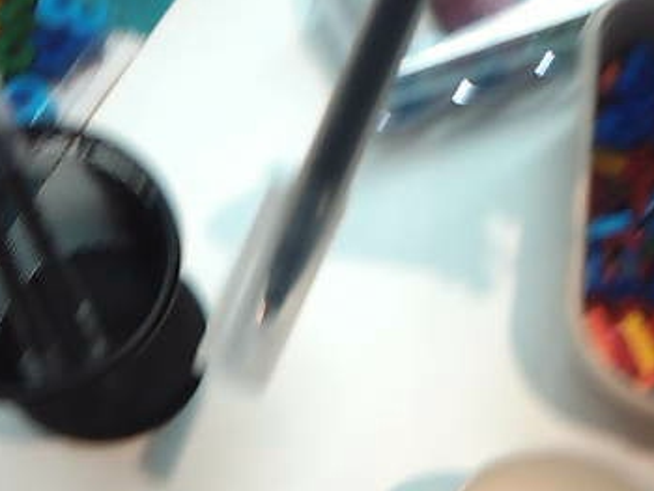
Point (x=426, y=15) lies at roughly 36.4 cm from the camera.
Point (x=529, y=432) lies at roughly 32.5 cm from the camera.
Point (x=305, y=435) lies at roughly 32.4 cm from the camera.
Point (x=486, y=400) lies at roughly 33.0 cm from the camera.
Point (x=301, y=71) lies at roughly 39.1 cm from the camera.
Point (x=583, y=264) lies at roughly 32.3 cm from the camera.
